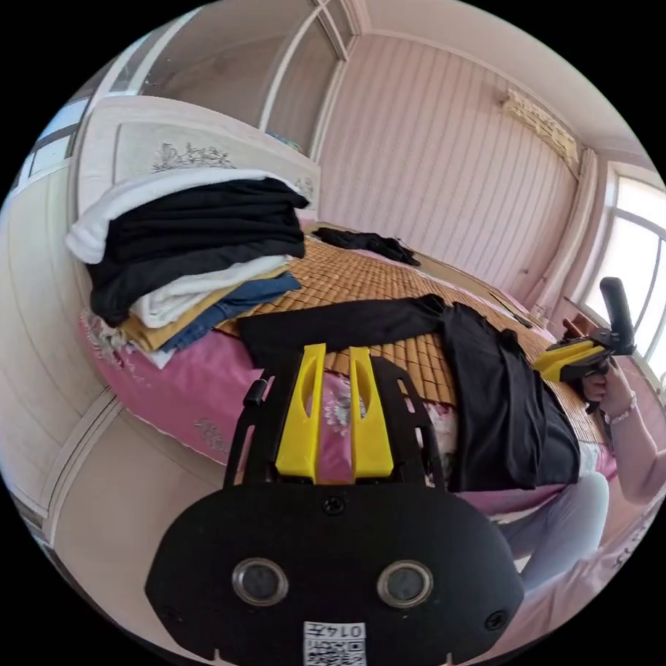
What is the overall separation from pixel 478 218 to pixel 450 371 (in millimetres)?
2235

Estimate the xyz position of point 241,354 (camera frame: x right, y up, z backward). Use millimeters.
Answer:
(-168, -38, -355)

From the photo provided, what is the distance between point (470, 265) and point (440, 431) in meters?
2.41

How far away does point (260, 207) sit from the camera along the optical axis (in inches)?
11.39

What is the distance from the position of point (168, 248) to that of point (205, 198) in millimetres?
84

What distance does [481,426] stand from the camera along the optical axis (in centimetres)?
28.6

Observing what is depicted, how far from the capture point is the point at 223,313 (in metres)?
0.37

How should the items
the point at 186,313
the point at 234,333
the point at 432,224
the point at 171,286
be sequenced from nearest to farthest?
the point at 171,286, the point at 186,313, the point at 234,333, the point at 432,224

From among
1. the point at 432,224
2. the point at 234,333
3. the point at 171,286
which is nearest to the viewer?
the point at 171,286

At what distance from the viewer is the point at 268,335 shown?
393 mm

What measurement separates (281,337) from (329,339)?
0.317 feet

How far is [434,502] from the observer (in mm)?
41

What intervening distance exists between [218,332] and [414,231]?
2.13m

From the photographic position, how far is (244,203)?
268mm

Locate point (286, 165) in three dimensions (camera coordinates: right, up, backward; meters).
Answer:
(-0.319, 1.130, -1.093)

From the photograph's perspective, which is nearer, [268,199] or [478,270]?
[268,199]

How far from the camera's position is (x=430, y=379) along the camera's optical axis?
357 millimetres

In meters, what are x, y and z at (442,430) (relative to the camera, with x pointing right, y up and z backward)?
(0.175, -0.155, -0.275)

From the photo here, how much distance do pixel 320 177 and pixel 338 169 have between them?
19.3cm

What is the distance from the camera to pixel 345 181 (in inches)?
65.95

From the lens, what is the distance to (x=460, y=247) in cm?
189.0

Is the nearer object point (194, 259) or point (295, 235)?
point (194, 259)

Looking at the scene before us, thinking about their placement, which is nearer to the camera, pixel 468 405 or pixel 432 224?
pixel 468 405
